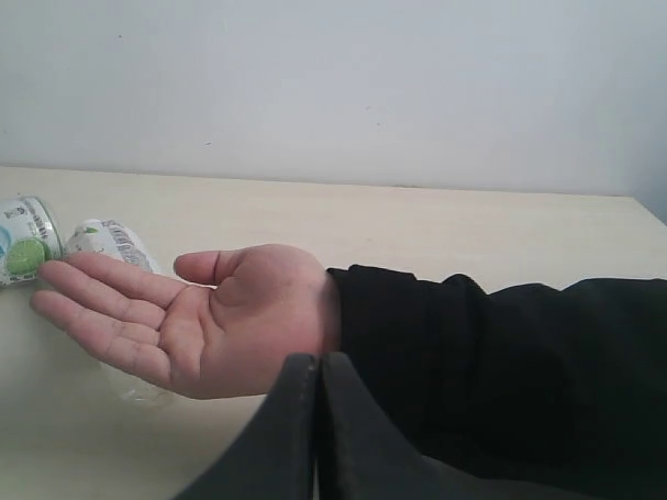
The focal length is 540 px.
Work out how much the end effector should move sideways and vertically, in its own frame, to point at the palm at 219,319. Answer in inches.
Move 1.8 in left and 2.3 in down.
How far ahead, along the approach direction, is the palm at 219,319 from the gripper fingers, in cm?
13.9 cm from the fingertips.
